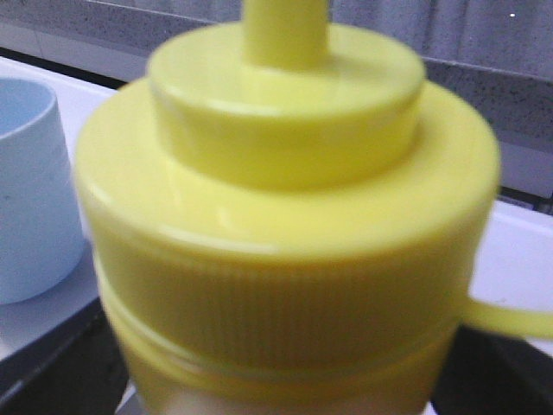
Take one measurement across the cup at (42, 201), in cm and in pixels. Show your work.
Real span: about 9.4 cm
Endpoints: (42, 84), (42, 291)
Span in the image = 291 - 84 = 207 px
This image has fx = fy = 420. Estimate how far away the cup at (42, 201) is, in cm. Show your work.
Distance from the camera = focal length * real span / span in the image = 420 * 9.4 / 207 = 19.1 cm
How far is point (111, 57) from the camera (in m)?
0.484
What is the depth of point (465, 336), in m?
0.081
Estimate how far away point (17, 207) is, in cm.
16.6
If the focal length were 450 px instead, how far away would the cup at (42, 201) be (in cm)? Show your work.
Distance from the camera = focal length * real span / span in the image = 450 * 9.4 / 207 = 20.4 cm
